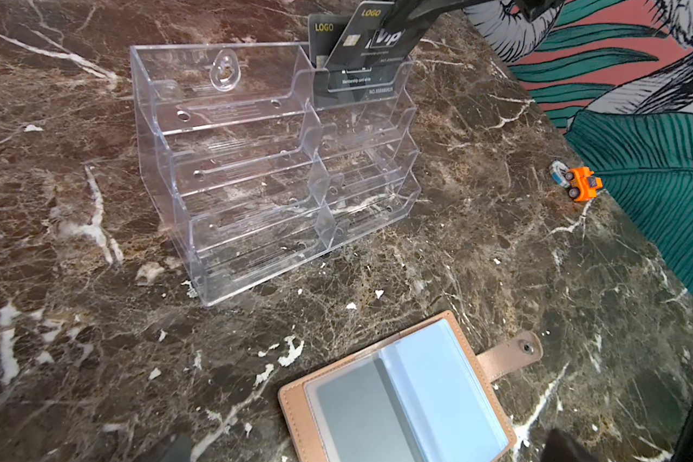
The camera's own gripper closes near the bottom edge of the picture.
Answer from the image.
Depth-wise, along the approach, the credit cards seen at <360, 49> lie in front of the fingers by 226mm.
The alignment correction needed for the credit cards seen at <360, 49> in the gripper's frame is 3mm left and 86mm up.
